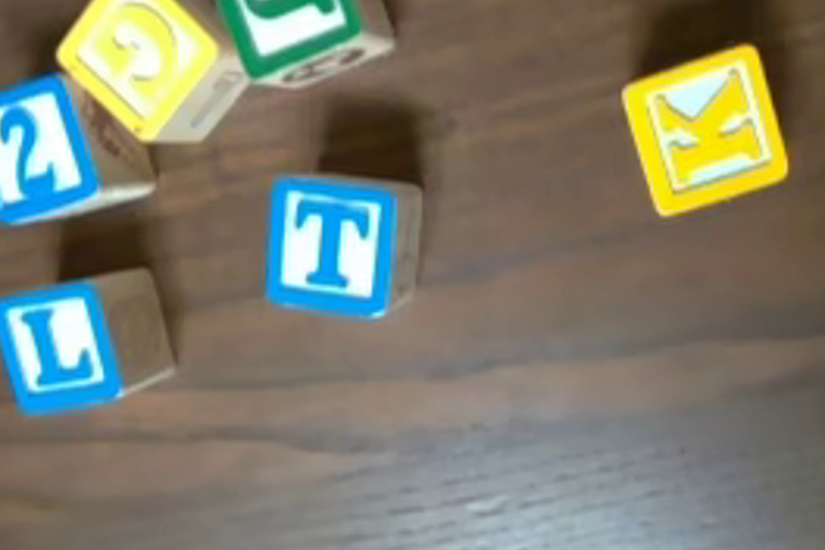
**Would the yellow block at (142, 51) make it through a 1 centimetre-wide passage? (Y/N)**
N

